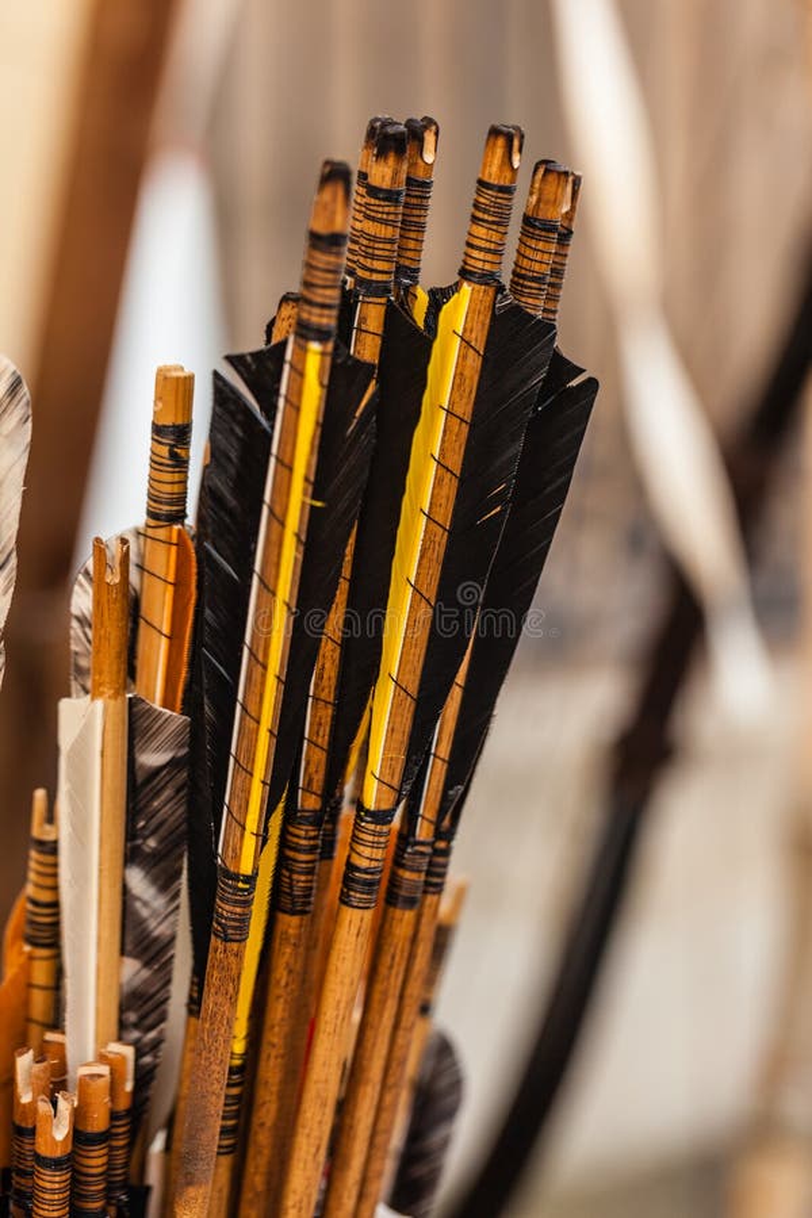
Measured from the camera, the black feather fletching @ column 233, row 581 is 41.7 cm away.
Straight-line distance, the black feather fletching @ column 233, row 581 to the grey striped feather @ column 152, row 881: 8.3 cm.
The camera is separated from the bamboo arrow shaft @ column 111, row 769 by 44.2 cm.
